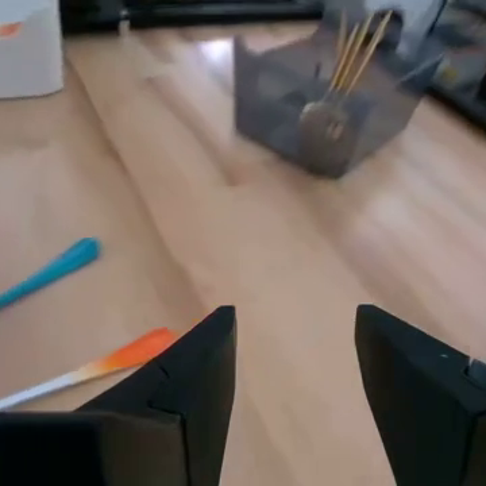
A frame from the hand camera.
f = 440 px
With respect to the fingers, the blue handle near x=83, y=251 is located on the left.
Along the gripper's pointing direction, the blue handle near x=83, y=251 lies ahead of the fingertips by 7 in.
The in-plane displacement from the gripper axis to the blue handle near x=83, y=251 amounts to 5 in left and 2 in down.
